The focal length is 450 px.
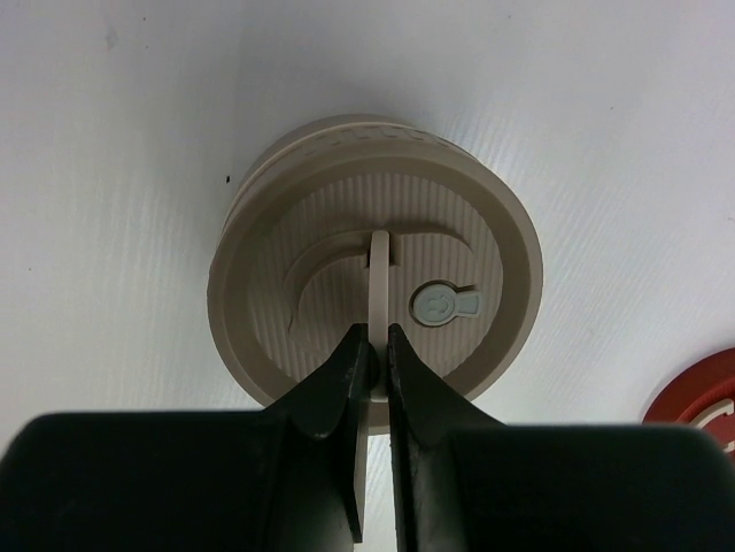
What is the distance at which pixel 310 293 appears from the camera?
0.148m

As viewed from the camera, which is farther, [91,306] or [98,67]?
[91,306]

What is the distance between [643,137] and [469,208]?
134mm

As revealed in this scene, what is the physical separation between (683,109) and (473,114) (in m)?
0.109

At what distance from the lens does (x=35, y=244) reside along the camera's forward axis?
18.9cm

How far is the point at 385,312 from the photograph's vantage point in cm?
12.9

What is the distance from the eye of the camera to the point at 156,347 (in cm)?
22.3

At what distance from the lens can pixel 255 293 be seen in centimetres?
15.0

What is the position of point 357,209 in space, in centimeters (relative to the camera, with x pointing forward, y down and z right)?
(14.0, -2.1, -0.5)

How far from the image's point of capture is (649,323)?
280mm

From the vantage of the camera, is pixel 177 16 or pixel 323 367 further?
pixel 177 16

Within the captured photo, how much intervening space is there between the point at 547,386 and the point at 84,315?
10.46 inches

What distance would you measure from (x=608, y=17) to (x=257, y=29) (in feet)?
0.483

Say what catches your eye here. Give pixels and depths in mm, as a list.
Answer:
- beige lid [461,230]: 150 mm
- red lid [702,391]: 294 mm

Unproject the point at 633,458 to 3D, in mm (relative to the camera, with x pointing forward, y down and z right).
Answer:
(31, 13, 18)

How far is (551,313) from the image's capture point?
26.1 centimetres

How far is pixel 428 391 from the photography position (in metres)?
0.088

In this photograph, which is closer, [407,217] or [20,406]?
[407,217]
